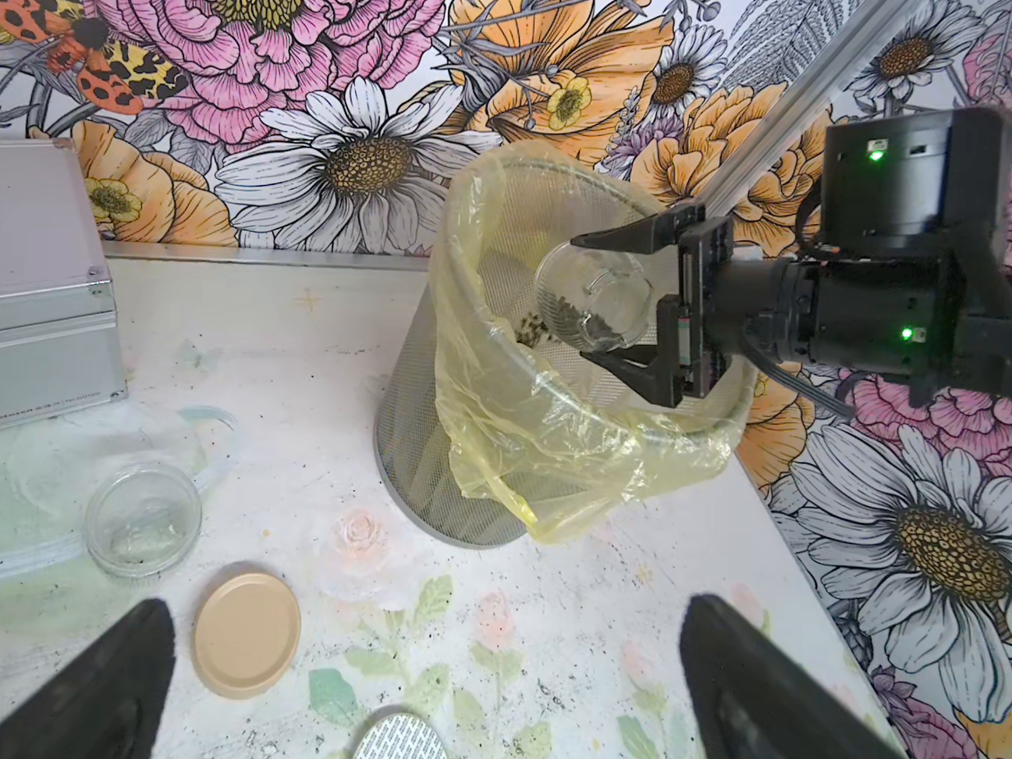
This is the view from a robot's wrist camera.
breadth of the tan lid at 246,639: 0.078 m
